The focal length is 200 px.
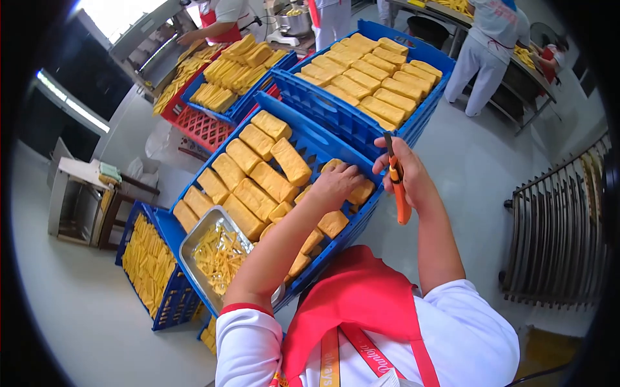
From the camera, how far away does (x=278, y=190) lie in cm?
51.5

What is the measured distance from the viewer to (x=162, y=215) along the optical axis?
0.524 metres

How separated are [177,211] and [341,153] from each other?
0.553m

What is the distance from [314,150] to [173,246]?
1.672 ft

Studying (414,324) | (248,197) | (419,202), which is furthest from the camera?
(248,197)

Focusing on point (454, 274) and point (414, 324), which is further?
point (454, 274)

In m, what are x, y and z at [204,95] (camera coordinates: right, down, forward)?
(-0.624, -0.587, 0.877)

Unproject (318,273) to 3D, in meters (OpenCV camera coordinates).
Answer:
(0.011, 0.258, 0.652)

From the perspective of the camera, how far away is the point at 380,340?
202 mm

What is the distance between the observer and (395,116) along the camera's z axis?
0.510 metres

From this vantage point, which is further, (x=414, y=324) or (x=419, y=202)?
(x=419, y=202)

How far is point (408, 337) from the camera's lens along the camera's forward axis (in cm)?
18.1

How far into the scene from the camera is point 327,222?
1.524 feet

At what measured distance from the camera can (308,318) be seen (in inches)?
10.73

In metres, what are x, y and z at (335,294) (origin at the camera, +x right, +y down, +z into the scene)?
(0.039, 0.184, 0.353)

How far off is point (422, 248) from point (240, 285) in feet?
1.061

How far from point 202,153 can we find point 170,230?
1014 mm

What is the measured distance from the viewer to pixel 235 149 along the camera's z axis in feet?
1.890

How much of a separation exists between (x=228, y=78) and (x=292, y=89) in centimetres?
48.3

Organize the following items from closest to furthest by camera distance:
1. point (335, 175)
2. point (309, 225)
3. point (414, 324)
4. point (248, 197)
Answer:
point (414, 324) → point (309, 225) → point (335, 175) → point (248, 197)

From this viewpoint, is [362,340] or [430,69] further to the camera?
[430,69]

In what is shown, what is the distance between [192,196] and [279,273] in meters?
0.436

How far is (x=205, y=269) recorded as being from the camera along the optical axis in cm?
47.0
